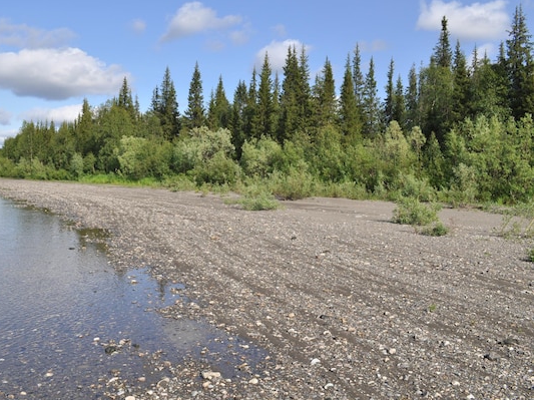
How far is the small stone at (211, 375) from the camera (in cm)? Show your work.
Endpoints: (201, 375), (221, 375)
Physical size ~ 28.3 cm
Size in the image = 221 - 201 = 20 px
Focal length ~ 460 px
Distance from the camera = focal length * physical size / size in the image = 460 * 28.3 / 20 = 650.9 cm
